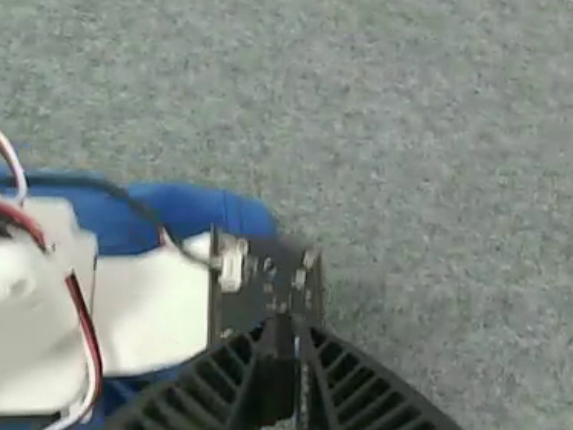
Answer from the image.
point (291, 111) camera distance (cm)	46.9
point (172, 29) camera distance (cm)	47.3
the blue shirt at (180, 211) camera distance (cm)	38.7
